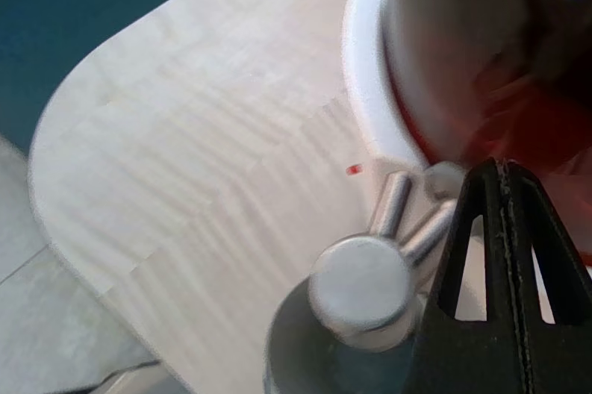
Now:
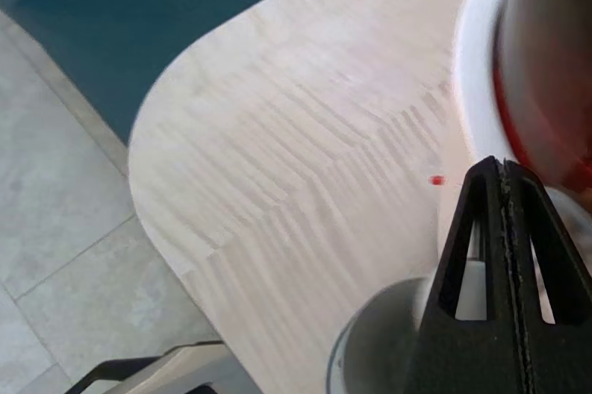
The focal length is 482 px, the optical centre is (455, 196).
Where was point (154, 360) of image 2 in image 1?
[93, 388]
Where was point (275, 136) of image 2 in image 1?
[194, 140]
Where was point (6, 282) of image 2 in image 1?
out of view
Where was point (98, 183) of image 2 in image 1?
[9, 209]
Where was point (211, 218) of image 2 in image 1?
[131, 230]
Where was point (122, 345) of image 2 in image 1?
[54, 378]
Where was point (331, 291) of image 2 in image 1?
[266, 292]
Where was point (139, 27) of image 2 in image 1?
[36, 36]
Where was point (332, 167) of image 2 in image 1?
[256, 167]
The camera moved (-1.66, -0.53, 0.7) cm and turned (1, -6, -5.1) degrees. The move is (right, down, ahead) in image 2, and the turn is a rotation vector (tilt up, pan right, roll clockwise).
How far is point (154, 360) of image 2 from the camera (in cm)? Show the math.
Same point in image 1: (93, 388)
Lens distortion: small
Without the rotation = (93, 388) rotated by (-1, 6, 5.1) degrees = (150, 355)
Parallax in y = 355 - 360 = -5 px, too small to triangulate
Estimated depth: about 86.6 cm
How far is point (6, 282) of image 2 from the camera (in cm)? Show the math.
Same point in image 1: out of view, so can't triangulate
Estimated depth: about 113.4 cm
